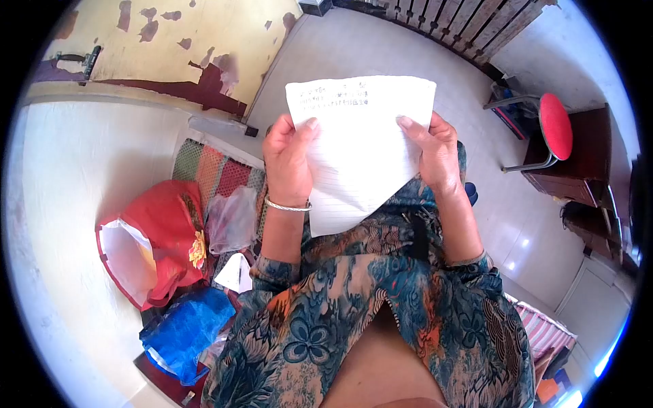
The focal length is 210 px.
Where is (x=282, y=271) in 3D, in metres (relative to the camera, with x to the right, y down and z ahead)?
(-0.067, 0.098, 0.303)

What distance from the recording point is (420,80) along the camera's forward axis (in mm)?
193

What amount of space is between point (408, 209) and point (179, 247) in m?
0.580

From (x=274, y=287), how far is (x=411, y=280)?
0.665 feet

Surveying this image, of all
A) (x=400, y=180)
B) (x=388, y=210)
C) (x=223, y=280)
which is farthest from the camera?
(x=223, y=280)

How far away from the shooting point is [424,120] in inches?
8.98

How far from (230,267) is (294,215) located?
44.8 cm

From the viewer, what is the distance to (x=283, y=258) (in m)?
0.297

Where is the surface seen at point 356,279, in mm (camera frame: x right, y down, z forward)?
(38, 92, 255)

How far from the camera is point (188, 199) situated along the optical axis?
0.518 meters

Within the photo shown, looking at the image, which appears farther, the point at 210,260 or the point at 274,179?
the point at 210,260

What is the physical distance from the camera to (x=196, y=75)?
57.9cm

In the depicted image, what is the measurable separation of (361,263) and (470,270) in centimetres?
18.0

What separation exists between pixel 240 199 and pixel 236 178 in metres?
0.081

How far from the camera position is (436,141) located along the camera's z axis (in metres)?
0.218

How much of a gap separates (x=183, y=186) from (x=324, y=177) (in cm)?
49.5

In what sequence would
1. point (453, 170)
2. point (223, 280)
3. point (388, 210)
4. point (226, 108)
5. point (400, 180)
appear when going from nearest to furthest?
1. point (453, 170)
2. point (400, 180)
3. point (388, 210)
4. point (223, 280)
5. point (226, 108)

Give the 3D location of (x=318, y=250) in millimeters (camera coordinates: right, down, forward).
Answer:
(-15, 77, 366)

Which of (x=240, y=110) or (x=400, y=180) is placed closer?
(x=400, y=180)

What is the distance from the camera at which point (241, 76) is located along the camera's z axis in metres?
0.832

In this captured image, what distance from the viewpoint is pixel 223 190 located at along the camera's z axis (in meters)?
0.577

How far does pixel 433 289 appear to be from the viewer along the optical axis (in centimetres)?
22.8

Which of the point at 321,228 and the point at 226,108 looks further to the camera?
the point at 226,108
